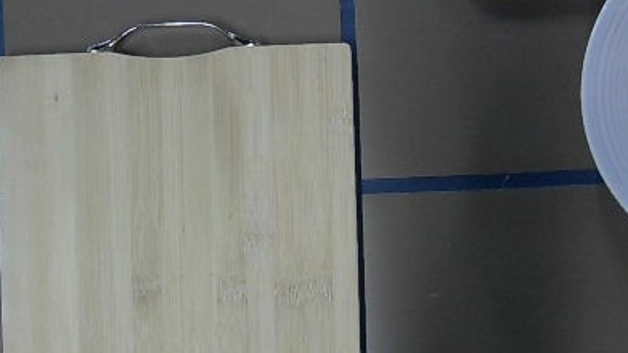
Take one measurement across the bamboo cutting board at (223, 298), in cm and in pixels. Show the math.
True span ≈ 24.6 cm
Opposite edges: (4, 305), (357, 295)
Span in pixels = sqrt((357 - 4)^2 + (305 - 295)^2) = 353 px
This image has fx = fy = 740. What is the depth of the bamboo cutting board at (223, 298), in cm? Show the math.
Distance = focal length * true span / span in pixels = 740 * 24.6 / 353 = 51.6 cm
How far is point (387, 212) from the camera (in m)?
0.498
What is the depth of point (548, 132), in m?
0.490
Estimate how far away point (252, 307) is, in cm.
50.3
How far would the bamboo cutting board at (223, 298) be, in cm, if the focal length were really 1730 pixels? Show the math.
Distance = focal length * true span / span in pixels = 1730 * 24.6 / 353 = 120.6 cm
